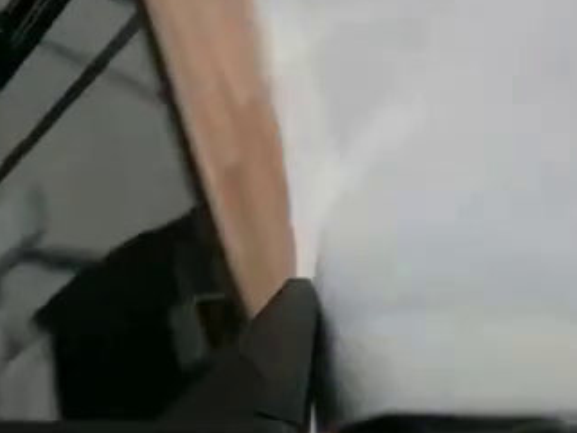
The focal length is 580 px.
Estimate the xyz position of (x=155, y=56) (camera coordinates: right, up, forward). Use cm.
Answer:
(-12.2, 14.6, 52.5)

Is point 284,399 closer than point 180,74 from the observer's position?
Yes

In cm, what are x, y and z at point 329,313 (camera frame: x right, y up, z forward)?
(0.6, -1.5, 9.1)

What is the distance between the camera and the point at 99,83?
194.3cm

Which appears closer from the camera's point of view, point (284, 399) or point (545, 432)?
point (545, 432)

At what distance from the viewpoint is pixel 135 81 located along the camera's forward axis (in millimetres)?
1805

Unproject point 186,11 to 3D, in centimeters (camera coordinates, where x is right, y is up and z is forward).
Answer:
(-9.0, 17.9, 50.2)

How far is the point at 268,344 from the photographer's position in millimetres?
76

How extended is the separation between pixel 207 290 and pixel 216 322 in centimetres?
2.8

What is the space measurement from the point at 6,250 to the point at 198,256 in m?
0.547

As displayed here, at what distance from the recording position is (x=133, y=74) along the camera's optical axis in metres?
1.814

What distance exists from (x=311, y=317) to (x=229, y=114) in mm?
386

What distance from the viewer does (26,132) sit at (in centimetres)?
224.0

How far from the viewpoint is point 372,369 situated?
0.243ft

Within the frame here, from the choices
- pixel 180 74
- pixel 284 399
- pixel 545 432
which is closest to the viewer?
pixel 545 432

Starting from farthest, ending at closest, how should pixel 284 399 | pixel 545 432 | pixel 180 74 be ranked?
pixel 180 74 → pixel 284 399 → pixel 545 432

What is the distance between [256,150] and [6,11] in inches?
17.83

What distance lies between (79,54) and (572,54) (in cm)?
210.9

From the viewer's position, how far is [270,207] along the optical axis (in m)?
0.425

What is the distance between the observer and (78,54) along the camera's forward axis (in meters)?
2.039

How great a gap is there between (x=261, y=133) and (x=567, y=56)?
0.288 metres

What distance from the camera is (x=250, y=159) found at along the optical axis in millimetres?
440
